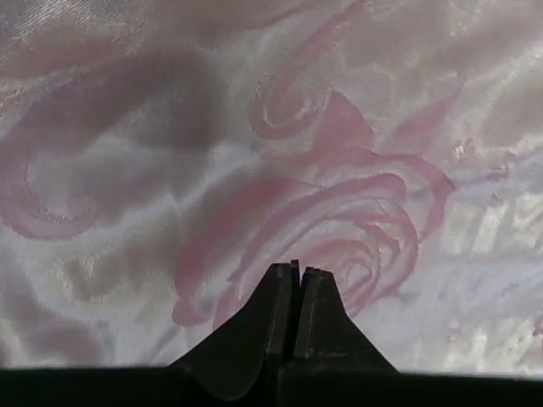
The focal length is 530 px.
point (x=449, y=98) distance from lens (inches) = 7
range point (x=410, y=63) to point (x=63, y=199) (inches) = 4
line length point (x=288, y=199) to point (x=444, y=83) (inches) = 3
nearer of point (x=527, y=332) and point (x=444, y=83) = point (x=444, y=83)
distance camera to point (x=410, y=63) (inches) = 7
